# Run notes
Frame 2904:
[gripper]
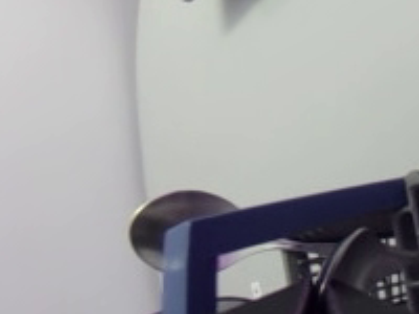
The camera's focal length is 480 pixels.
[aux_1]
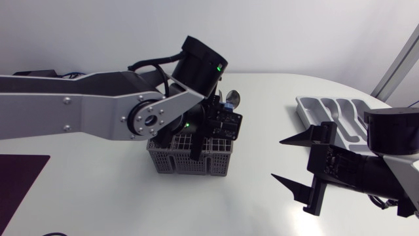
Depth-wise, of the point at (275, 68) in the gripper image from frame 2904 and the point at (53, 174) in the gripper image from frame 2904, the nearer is the point at (275, 68) in the gripper image from frame 2904.
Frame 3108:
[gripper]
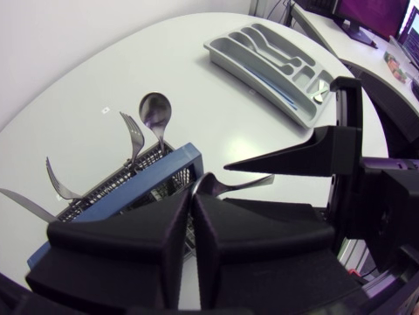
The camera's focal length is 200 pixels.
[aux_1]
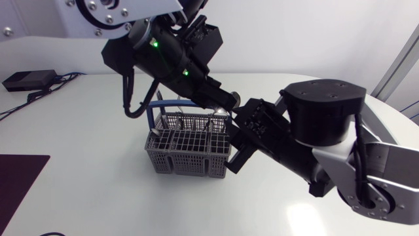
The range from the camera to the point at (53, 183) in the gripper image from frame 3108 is 17.6 centimetres.
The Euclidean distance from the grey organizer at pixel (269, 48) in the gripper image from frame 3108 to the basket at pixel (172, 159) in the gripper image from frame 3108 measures 58.3 centimetres.
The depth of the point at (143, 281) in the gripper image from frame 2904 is 71.0 centimetres.
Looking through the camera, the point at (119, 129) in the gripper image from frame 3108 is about 41.1 centimetres away.
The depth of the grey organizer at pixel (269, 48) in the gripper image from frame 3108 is 56.2 centimetres.
